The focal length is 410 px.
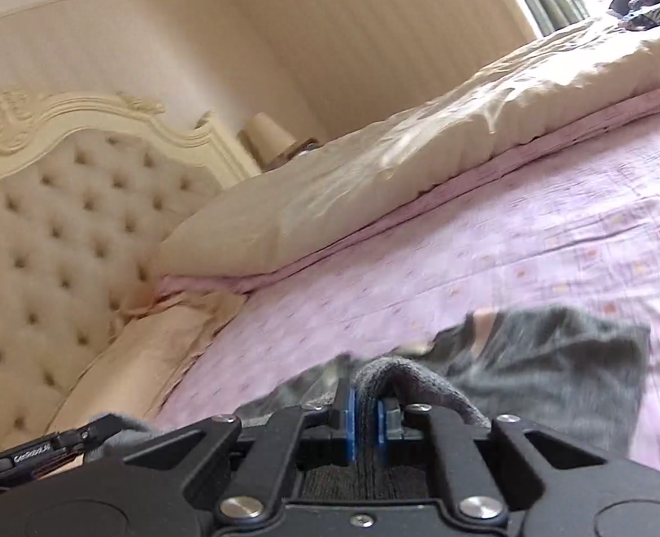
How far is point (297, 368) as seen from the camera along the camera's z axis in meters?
0.531

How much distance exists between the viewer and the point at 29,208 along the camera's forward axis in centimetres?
99.1

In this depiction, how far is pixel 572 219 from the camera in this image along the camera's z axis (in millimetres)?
404

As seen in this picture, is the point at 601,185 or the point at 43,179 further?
the point at 43,179

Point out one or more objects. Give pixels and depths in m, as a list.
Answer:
- tufted headboard [61, 243]: 1.057 m
- grey sweater [567, 368]: 0.248 m

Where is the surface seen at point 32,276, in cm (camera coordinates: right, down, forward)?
(-87.4, 0.7, 95.2)

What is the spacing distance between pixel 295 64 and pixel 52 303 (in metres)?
2.130

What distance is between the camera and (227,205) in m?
1.193

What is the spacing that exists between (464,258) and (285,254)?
47.0 cm

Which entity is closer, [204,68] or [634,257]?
[634,257]

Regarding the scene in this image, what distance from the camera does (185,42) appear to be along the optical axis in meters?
1.822

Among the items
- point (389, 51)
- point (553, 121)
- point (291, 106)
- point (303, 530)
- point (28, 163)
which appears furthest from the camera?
point (291, 106)

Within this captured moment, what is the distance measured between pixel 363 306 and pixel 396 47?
198.4 centimetres

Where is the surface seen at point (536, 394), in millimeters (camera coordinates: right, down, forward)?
(145, 88, 251)

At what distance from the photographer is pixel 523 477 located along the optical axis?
0.063m

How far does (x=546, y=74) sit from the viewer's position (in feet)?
2.023

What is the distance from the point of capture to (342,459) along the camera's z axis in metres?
0.094

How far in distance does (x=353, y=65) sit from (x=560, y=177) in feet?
6.782
